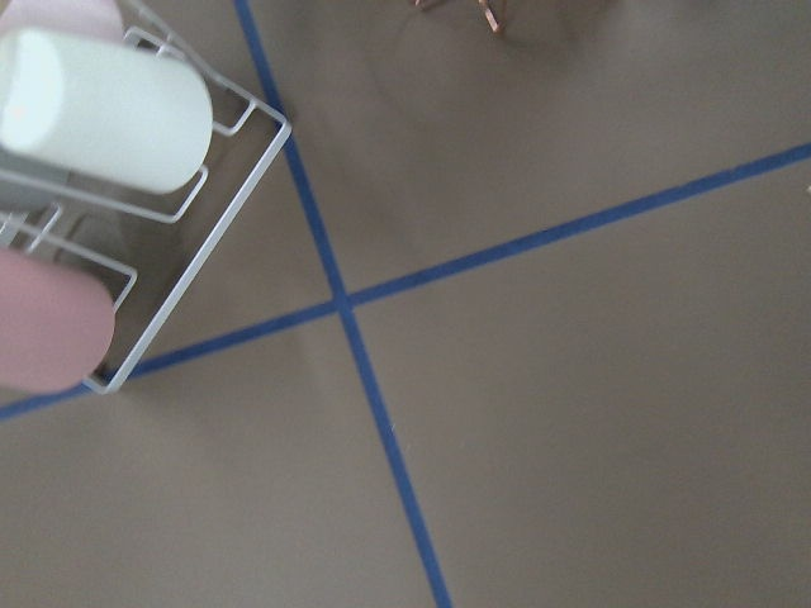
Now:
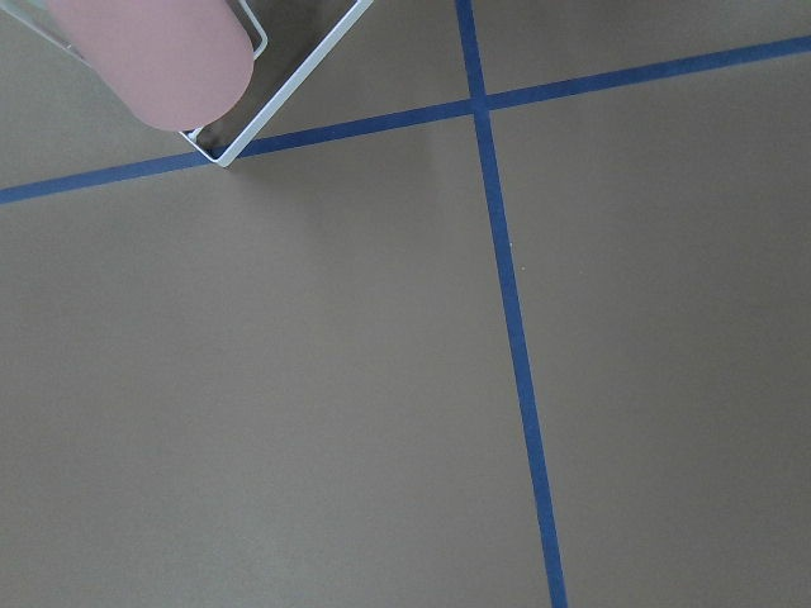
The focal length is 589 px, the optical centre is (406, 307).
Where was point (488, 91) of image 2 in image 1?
[348, 290]
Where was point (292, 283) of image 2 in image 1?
[192, 492]
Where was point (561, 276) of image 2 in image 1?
[442, 453]
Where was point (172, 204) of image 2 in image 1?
[71, 432]
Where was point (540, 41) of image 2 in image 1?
[388, 238]
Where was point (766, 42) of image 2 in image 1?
[592, 212]
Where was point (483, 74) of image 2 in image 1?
[341, 274]
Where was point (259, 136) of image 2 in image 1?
[143, 358]
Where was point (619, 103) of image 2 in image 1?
[468, 285]
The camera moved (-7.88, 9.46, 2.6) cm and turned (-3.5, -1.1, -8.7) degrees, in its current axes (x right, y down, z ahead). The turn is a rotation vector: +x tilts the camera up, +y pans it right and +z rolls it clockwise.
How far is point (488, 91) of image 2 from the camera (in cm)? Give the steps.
In image 1: (348, 290)
Lens distortion: small
Corrected for the turn = (348, 290) rotated by (3.5, 1.1, 8.7) degrees = (365, 246)
Shift in y = 246 - 91 = 155 px
Pixels from centre = 246 - 307 = -61 px
Depth = (focal length * move down - pixels from centre * move ahead) / shift = (589 * 9.46 - (-61) * 2.6) / 155 = (5571.94 - (-158.6)) / 155 = 5730.54 / 155 = 37.0 cm
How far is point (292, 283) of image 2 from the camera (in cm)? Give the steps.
In image 1: (192, 492)
Lens distortion: small
Corrected for the turn = (192, 492) rotated by (3.5, 1.1, 8.7) degrees = (186, 420)
Shift in y = 420 - 283 = 137 px
Pixels from centre = 420 - 307 = 113 px
Depth = (focal length * move down - pixels from centre * move ahead) / shift = (589 * 9.46 - 113 * 2.6) / 137 = (5571.94 - 293.8) / 137 = 5278.14 / 137 = 38.5 cm
